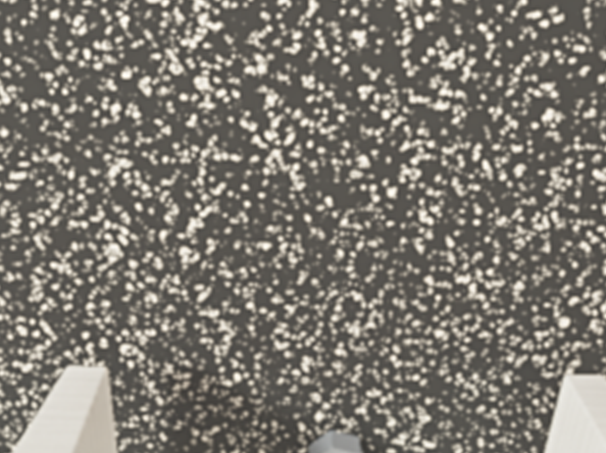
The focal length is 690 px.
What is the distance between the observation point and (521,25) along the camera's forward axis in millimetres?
101

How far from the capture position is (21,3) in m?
0.098

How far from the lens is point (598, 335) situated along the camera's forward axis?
123mm

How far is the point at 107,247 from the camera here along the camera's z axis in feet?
0.375

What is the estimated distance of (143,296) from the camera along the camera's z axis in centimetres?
11.8

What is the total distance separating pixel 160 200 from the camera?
11.1cm

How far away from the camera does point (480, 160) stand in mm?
109

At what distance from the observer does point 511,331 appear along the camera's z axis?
0.122m

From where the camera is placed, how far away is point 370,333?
0.401ft
